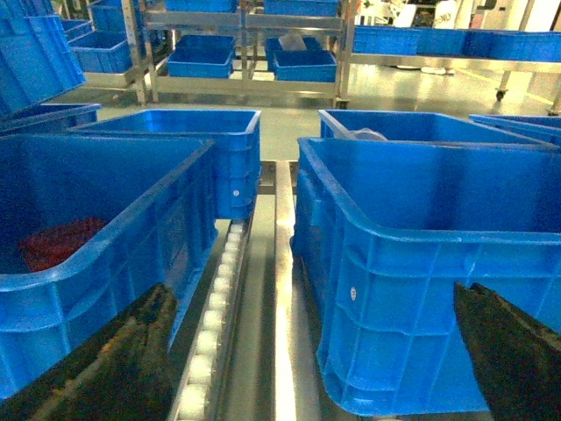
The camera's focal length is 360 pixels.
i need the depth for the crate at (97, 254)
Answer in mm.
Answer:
206 mm.
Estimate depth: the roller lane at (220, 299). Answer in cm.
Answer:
45.1 cm.
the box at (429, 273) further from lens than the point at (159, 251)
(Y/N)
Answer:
N.
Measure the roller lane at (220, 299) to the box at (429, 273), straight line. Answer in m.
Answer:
0.294 m.
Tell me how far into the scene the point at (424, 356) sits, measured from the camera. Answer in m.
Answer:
0.260 m.
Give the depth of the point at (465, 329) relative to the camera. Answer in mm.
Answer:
99 mm.
